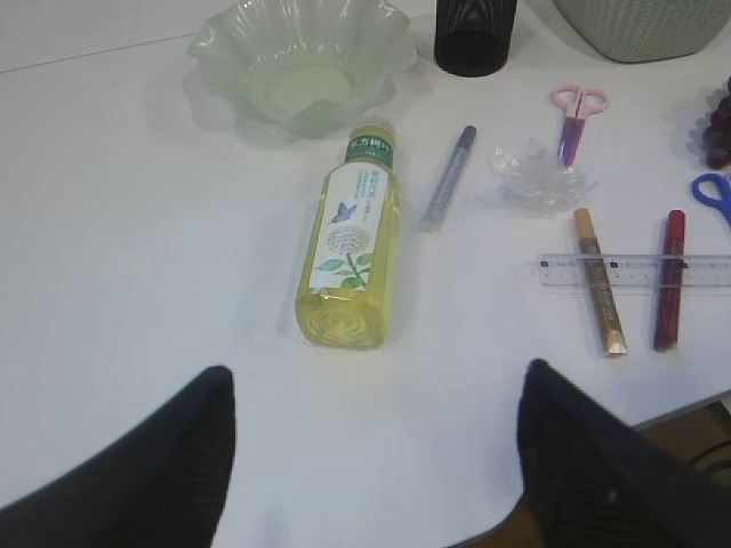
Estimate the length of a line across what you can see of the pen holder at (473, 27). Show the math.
Actual size ≈ 7.5 cm
Edges: (435, 38), (509, 38)
Size in pixels = 509 − 435 = 74 px
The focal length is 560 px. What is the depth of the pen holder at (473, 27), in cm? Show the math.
Depth = focal length × actual size / size in pixels = 560 × 7.5 / 74 = 56.8 cm
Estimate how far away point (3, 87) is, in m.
0.608
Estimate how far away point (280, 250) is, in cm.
45.3
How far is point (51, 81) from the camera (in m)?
0.612
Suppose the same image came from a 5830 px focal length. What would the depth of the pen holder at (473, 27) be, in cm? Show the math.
Depth = focal length × actual size / size in pixels = 5830 × 7.5 / 74 = 590.9 cm
